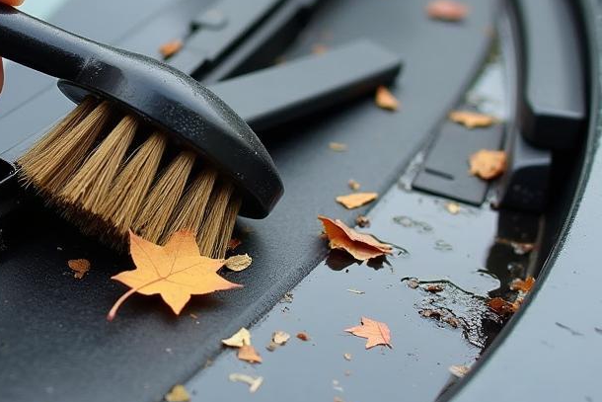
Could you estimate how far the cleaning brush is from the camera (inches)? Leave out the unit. 21.7
